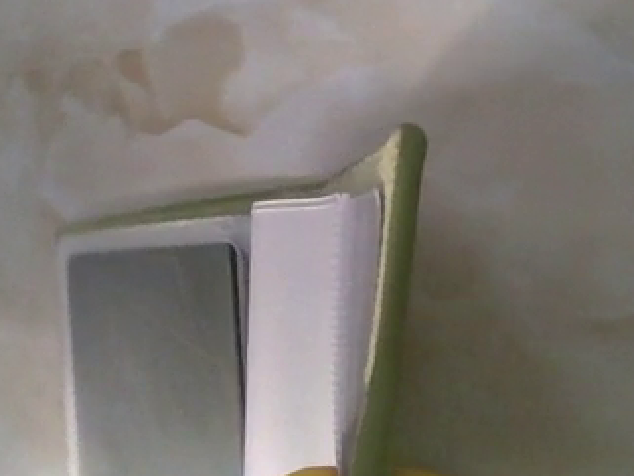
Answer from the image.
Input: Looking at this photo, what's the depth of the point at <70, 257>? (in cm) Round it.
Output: Approx. 20 centimetres.
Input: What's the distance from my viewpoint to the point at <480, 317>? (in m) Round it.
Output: Approx. 0.14 metres.
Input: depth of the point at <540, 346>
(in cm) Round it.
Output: Approx. 13 centimetres.
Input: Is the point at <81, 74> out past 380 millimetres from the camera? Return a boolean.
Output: False
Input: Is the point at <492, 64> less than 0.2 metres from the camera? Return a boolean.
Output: True
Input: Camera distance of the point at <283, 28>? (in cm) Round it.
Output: Approx. 16 centimetres.
